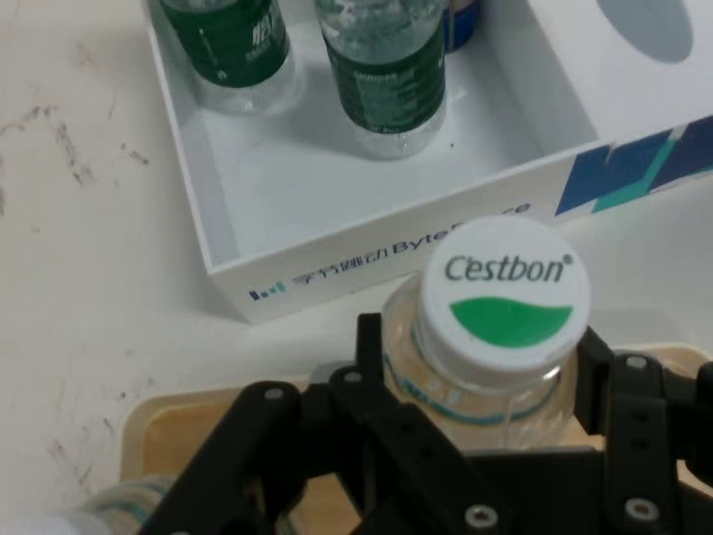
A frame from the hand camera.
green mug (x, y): not in view
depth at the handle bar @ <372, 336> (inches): handle bar not visible
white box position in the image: <334, 201>
